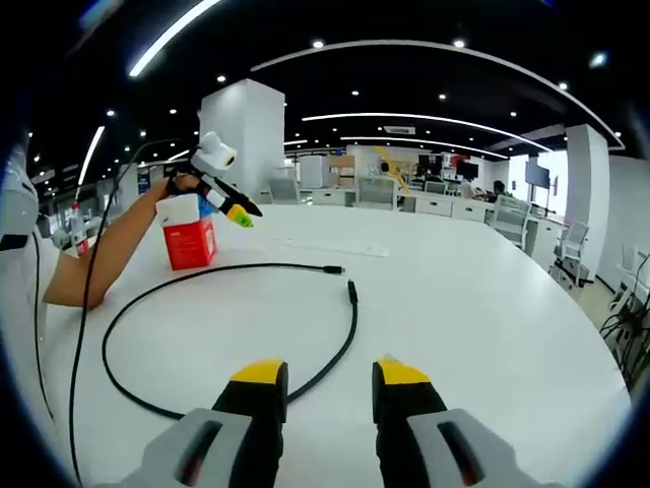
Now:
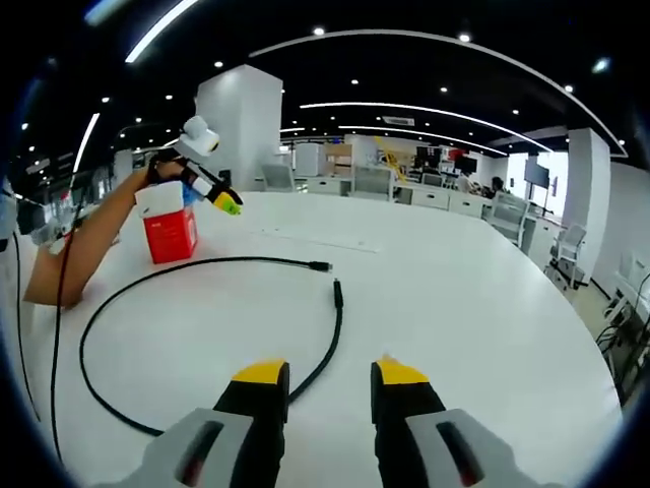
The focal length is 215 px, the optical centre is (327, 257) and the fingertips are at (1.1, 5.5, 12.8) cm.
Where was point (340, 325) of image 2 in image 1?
[356, 322]
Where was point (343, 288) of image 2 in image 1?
[356, 287]
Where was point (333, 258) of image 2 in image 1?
[345, 263]
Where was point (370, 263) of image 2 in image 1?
[378, 267]
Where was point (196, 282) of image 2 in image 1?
[214, 287]
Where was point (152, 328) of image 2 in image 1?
[172, 331]
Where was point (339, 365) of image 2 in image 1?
[347, 364]
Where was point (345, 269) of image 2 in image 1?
[357, 273]
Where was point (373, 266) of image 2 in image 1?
[381, 269]
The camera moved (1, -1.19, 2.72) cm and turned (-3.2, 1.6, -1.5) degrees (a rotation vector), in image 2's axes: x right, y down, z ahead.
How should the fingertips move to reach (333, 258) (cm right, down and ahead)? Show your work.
Same point in image 1: (345, 263)
Lens distortion: small
Without the rotation = (345, 263) rotated by (3.2, -1.6, 1.5) degrees = (339, 251)
Parallax in y = 251 − 258 = -7 px, too small to triangulate
Estimated depth ≈ 36.2 cm
Right of the camera = (x − centre x) × depth ÷ focal length = (333 − 327) × 36.2 ÷ 215 = 1.0 cm
Down from the camera = (y − centre y) × depth ÷ focal length = (258 − 257) × 36.2 ÷ 215 = 0.2 cm
From the fingertips = (right, down, depth) − fingertips = (1.0, 0.2, 36.2) − (1.1, 5.5, 12.8) = (-0.1, -5.3, 23.4) cm
If I closed now, would that point be between the fingertips? no
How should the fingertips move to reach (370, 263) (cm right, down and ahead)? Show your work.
Same point in image 1: (378, 267)
Lens distortion: small
Without the rotation = (378, 267) rotated by (3.2, -1.6, 1.5) degrees = (372, 256)
Parallax in y = 256 − 263 = -7 px, too small to triangulate
Estimated depth ≈ 34.8 cm
Right of the camera = (x − centre x) × depth ÷ focal length = (370 − 327) × 34.8 ÷ 215 = 7.0 cm
Down from the camera = (y − centre y) × depth ÷ focal length = (263 − 257) × 34.8 ÷ 215 = 1.0 cm
From the fingertips = (right, down, depth) − fingertips = (7.0, 1.0, 34.8) − (1.1, 5.5, 12.8) = (5.9, -4.5, 22.0) cm
If I closed now, would that point be between the fingertips? no
